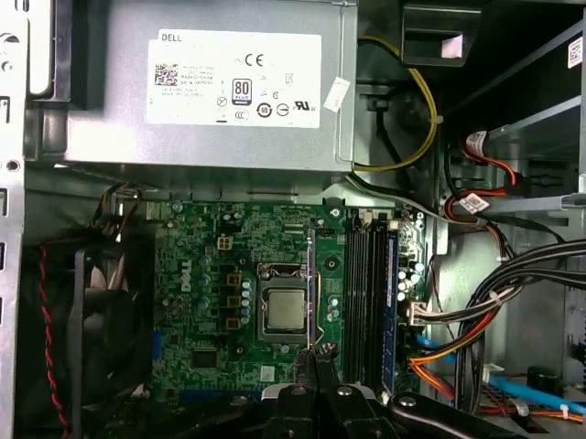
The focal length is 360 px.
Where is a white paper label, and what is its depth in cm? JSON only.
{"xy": [211, 77], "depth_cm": 16.2}
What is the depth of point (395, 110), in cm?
31.9
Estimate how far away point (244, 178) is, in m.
0.213
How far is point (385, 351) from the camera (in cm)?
29.1
